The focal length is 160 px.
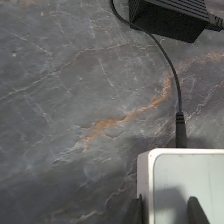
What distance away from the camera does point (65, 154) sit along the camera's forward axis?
0.358ft

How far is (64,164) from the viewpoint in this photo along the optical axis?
0.11 metres

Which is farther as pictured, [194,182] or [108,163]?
[108,163]

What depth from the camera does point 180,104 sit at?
13.0 centimetres

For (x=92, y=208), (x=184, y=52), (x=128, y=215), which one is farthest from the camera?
(x=184, y=52)

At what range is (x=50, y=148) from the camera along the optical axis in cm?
10.9

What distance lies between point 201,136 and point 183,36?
0.09 metres

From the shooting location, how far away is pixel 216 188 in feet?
0.28

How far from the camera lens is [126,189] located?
10.8cm

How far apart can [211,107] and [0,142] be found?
154 millimetres

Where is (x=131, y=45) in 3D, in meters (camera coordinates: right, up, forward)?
(0.017, 0.052, 0.140)

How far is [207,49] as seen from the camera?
6.22 inches

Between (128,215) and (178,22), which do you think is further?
(178,22)

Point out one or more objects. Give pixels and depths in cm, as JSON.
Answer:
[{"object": "thin black power lead", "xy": [180, 128], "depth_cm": 11.4}, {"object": "white switch", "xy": [203, 174], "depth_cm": 8.8}, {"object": "black power brick", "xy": [168, 5], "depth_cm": 12.4}]

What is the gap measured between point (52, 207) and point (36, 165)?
0.074 feet

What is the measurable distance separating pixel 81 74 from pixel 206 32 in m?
0.14

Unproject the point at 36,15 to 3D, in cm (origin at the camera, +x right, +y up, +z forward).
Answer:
(-4.7, 6.0, 13.2)

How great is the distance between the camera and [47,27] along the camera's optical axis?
131 mm
